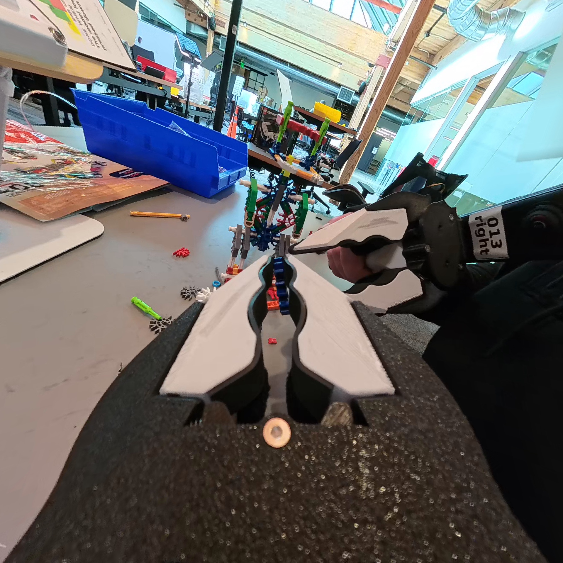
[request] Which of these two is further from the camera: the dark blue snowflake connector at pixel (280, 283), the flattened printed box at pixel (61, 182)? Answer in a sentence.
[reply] The flattened printed box is the more distant one.
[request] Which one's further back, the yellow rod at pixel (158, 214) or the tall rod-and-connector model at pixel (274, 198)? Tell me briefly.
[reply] The yellow rod, I'd say.
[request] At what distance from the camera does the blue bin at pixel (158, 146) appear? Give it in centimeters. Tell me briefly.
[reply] Somewhere near 45.5cm.
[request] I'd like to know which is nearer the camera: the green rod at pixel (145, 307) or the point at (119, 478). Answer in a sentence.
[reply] The point at (119, 478) is nearer.
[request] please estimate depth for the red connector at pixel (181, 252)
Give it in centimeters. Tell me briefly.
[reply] About 31.3cm from the camera.
